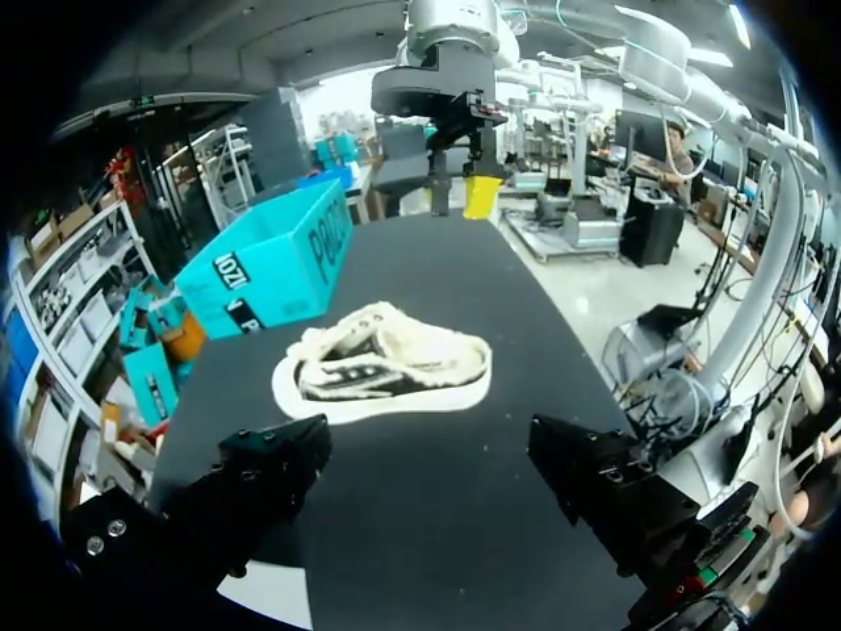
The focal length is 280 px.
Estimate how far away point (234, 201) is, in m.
3.043
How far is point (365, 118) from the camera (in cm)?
452.1
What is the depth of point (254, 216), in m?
0.633
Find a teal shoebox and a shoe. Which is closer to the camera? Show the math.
Teal shoebox: pixel (267, 275), depth ≈ 37.8 cm
Shoe: pixel (384, 362), depth ≈ 23.3 cm
Compare the depths: 23.3 < 37.8
Closer to the camera: shoe
